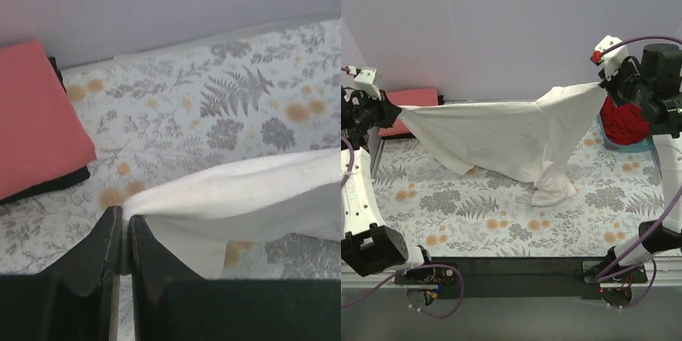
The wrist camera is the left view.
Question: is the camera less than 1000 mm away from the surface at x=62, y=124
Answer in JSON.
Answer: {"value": true}

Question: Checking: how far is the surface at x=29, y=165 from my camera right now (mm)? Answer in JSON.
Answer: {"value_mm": 441}

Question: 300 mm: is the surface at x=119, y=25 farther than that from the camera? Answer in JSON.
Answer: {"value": true}

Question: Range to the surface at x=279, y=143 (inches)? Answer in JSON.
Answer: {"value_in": 23.6}

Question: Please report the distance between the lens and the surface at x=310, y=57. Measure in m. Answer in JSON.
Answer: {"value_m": 0.691}

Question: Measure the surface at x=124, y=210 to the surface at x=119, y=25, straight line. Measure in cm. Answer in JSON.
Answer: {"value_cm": 50.3}

